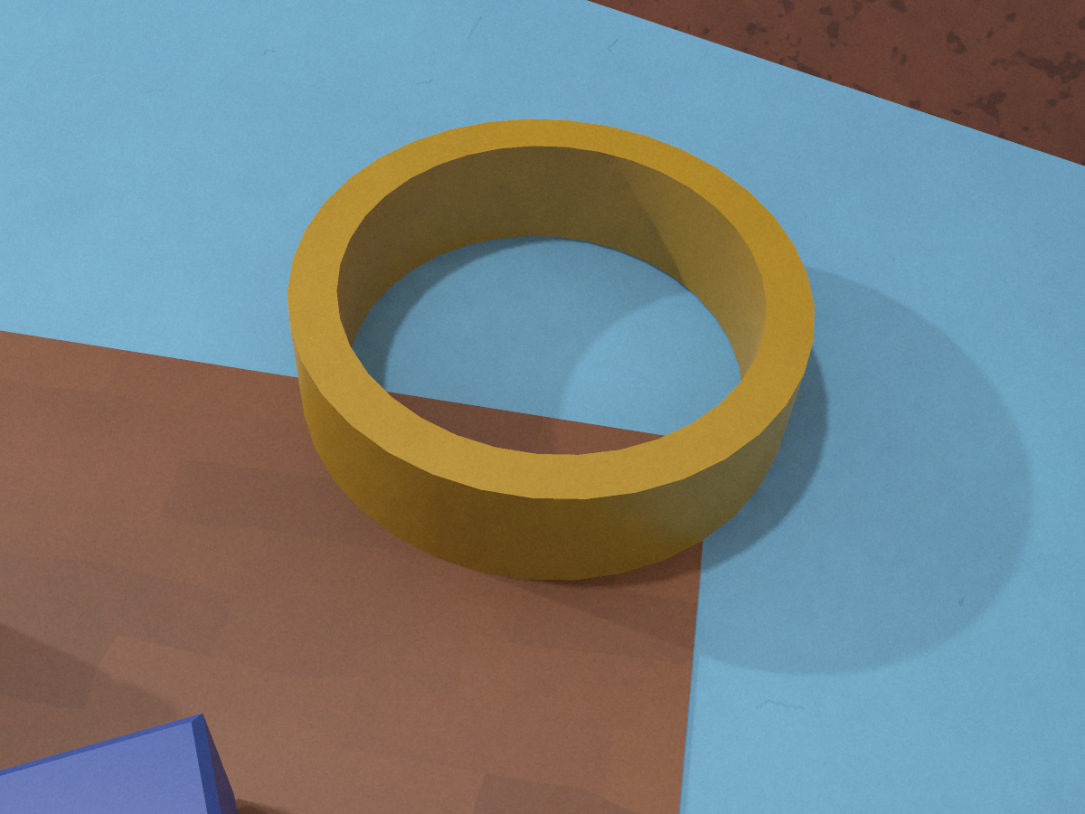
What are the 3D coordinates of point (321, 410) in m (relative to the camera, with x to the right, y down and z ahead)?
(-0.037, 0.001, 0.200)

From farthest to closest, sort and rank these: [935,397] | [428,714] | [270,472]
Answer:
[935,397] → [270,472] → [428,714]

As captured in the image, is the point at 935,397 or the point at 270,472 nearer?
the point at 270,472

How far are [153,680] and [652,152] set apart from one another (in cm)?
13.4

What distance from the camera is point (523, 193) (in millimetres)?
247

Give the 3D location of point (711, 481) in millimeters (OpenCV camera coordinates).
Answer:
(27, 12, 194)

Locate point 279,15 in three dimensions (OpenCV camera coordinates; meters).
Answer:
(-0.066, -0.098, 0.303)

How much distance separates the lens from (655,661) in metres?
0.195

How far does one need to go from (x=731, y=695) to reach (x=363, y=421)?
2.89 inches

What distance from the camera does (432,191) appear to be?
236 millimetres

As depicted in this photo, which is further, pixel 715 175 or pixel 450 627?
pixel 715 175

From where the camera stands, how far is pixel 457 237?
250mm

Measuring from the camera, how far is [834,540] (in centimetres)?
21.2

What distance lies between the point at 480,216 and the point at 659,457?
0.081 metres

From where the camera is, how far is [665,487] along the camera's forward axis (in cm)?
18.8

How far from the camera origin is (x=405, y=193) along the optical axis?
0.757 feet

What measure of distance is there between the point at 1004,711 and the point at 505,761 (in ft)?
0.264

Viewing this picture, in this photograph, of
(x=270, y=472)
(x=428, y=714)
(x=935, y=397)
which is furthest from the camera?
(x=935, y=397)

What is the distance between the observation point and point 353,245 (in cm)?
22.1

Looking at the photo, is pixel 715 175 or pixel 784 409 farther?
pixel 715 175

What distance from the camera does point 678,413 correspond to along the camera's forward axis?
228 millimetres

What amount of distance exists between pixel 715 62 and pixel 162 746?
8.54 inches
